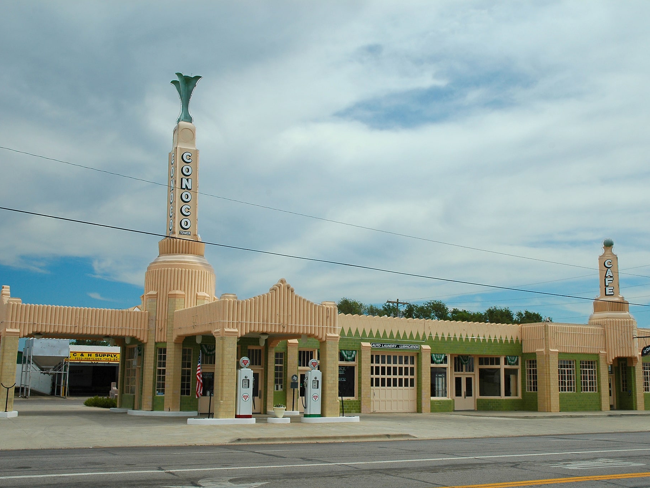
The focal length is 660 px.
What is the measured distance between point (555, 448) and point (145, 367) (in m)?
18.2

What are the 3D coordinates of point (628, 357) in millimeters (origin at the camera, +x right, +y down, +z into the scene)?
(17419, 6516, 37591)

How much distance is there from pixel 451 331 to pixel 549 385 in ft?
19.0

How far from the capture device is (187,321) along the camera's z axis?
2685 centimetres

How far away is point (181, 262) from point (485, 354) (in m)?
16.8

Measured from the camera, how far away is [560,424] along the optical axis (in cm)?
2650

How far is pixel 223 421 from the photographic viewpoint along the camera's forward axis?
22.8m

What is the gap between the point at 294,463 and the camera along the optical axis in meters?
12.7

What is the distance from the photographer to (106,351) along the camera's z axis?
5314cm

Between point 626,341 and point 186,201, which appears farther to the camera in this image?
point 626,341

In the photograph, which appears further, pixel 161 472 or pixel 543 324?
pixel 543 324

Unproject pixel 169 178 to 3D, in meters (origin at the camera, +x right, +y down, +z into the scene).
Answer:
(-7.66, -3.23, 32.54)

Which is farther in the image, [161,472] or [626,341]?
[626,341]

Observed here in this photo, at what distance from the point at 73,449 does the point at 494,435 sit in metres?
12.7

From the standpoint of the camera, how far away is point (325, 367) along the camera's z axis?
25.6 metres

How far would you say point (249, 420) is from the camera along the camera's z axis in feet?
76.7

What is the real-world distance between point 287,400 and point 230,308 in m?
7.74

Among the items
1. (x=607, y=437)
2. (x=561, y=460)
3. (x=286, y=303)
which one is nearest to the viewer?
(x=561, y=460)

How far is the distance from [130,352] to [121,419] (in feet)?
21.3

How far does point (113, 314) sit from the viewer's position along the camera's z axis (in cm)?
2837

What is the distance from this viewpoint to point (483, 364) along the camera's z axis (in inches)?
1416

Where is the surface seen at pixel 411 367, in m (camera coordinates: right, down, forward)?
(4.36, 6.23, 33.28)

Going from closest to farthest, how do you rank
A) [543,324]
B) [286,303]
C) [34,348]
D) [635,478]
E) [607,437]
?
[635,478]
[607,437]
[286,303]
[543,324]
[34,348]
